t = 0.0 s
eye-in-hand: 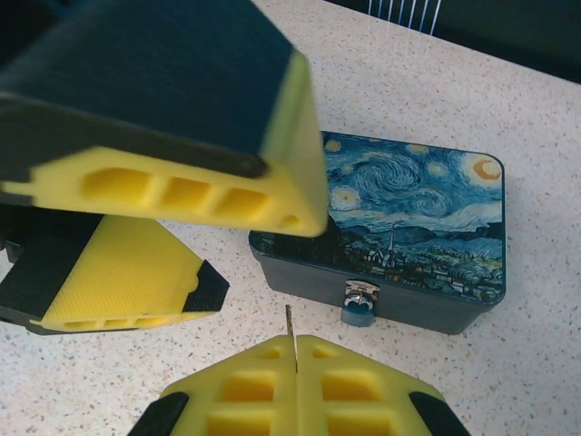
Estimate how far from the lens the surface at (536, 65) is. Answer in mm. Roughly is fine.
about 466 millimetres

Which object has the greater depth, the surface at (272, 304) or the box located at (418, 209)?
the surface at (272, 304)

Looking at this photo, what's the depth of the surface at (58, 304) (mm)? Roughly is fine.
about 119 millimetres

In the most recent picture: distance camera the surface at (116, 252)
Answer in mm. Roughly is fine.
about 135 millimetres

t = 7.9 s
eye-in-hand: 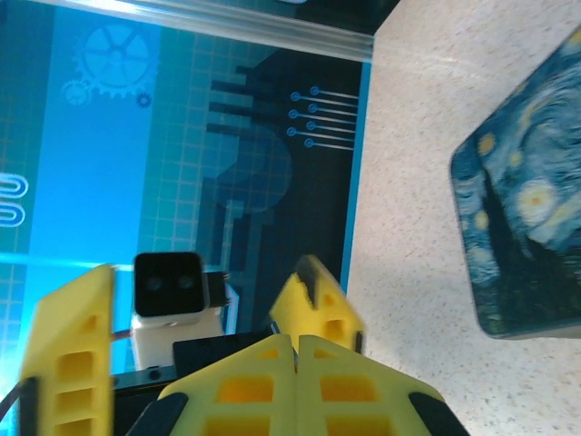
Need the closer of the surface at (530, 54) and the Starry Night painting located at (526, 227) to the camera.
the Starry Night painting located at (526, 227)

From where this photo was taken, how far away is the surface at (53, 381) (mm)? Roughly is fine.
about 106 millimetres

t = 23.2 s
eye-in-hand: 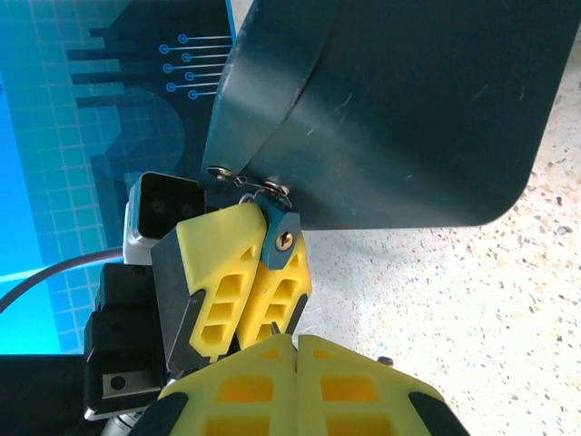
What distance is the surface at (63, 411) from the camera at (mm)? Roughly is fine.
about 186 millimetres

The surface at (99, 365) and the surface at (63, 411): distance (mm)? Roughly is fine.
about 63 millimetres

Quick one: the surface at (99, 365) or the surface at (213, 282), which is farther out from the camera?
the surface at (99, 365)

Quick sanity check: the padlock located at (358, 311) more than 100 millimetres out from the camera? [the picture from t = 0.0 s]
yes

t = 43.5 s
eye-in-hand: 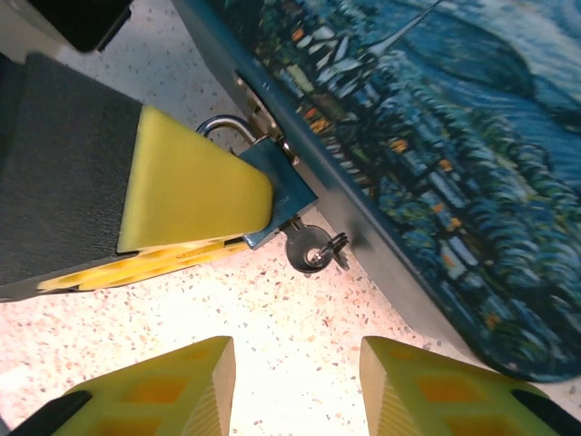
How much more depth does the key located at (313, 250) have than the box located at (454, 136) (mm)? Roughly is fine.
about 28 millimetres

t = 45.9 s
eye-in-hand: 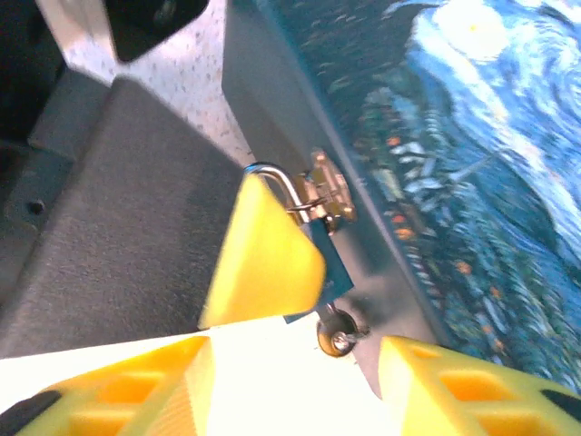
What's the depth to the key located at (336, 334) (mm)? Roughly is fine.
about 106 millimetres

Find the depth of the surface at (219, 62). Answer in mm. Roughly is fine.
about 197 millimetres

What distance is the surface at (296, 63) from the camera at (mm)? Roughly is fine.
about 94 millimetres

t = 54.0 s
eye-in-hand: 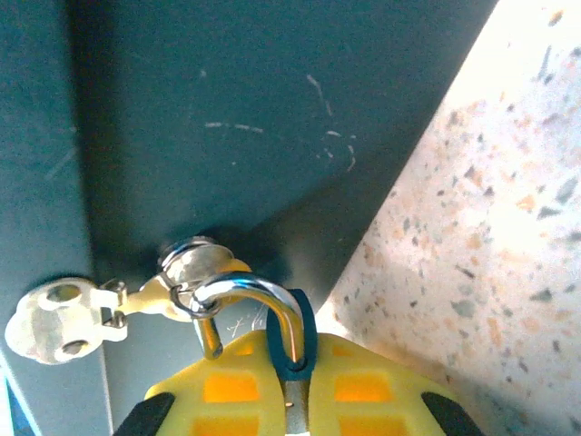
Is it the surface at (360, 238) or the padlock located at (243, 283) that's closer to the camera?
the padlock located at (243, 283)

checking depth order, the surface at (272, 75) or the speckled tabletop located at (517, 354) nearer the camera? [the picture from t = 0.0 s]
the surface at (272, 75)

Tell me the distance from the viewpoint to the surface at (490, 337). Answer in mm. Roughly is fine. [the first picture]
about 277 millimetres

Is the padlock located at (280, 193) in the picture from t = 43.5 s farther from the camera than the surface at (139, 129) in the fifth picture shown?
yes

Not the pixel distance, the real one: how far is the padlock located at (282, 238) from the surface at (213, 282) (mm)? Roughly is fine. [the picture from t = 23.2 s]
about 31 millimetres

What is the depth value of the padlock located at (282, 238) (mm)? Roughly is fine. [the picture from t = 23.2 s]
about 138 millimetres

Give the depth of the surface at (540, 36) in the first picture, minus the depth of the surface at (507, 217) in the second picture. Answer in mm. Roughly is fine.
247 millimetres

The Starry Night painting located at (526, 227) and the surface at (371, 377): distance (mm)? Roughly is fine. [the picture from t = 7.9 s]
about 156 millimetres

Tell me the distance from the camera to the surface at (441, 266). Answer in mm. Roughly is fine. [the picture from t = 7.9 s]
about 380 millimetres

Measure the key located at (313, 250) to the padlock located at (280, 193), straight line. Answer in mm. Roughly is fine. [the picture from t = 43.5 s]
about 19 millimetres

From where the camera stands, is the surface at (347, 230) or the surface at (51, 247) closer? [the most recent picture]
the surface at (51, 247)

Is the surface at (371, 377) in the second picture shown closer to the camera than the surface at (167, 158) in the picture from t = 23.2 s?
yes

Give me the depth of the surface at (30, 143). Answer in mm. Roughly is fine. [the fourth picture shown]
about 81 millimetres

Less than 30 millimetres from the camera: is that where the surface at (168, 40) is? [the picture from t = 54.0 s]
no

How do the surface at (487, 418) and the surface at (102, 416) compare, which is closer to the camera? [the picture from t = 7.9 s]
the surface at (102, 416)

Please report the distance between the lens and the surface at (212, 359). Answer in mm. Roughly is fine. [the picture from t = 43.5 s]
about 77 millimetres

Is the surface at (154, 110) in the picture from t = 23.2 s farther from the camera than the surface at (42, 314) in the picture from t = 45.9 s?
yes

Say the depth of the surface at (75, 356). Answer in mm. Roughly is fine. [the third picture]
about 213 millimetres

